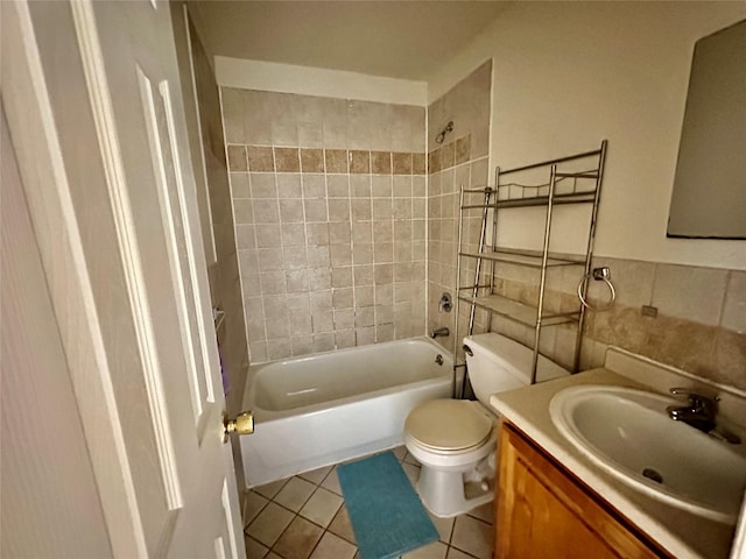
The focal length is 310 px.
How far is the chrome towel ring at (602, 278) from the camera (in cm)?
116.6
